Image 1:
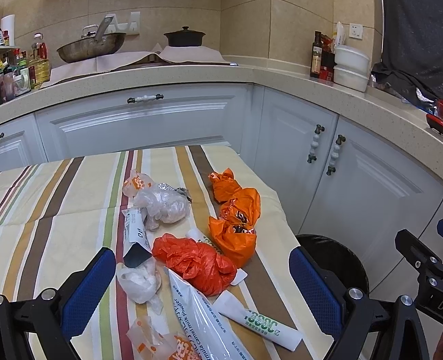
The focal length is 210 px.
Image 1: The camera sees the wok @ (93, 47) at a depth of 573 mm.
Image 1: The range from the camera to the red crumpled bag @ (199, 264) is 180 mm.
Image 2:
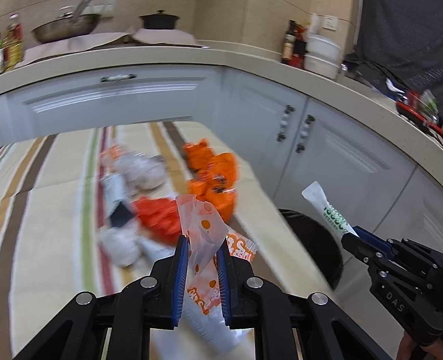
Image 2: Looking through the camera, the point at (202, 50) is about 656 mm away.
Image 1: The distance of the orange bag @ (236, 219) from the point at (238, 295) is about 86 mm.
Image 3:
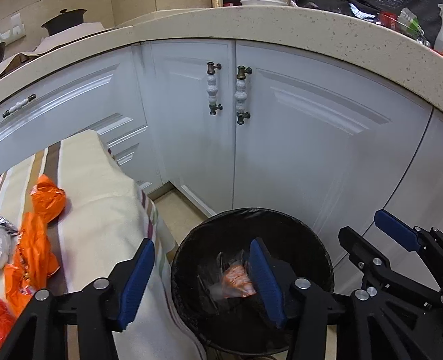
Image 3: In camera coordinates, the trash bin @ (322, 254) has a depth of 328 mm.
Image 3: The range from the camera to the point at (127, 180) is 229 mm.
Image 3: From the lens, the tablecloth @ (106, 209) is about 184 mm away.
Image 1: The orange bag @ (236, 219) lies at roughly 240 mm from the camera.
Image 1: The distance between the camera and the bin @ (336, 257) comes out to 483 mm.
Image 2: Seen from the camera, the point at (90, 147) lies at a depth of 345 mm.
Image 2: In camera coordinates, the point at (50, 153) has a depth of 312 mm.
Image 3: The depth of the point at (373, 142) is 243 mm.
